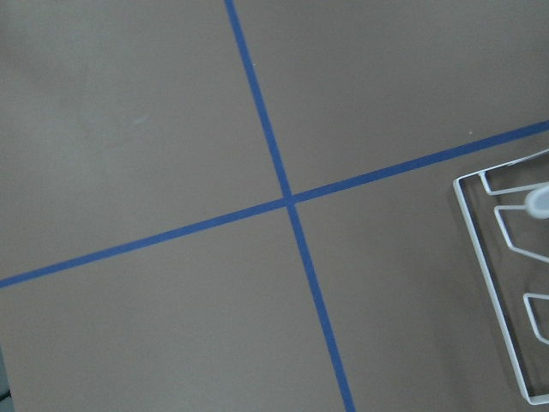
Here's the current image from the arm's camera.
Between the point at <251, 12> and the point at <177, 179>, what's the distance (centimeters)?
Roughly 20.9 centimeters.
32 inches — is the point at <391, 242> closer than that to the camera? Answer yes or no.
Yes.
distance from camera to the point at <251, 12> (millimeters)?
Roughly 452 millimeters.
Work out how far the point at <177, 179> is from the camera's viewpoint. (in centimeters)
Roughly 46.1 centimeters.
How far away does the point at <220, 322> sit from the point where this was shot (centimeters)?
Roughly 44.6 centimeters.
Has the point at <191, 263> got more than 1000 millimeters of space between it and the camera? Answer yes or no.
No.
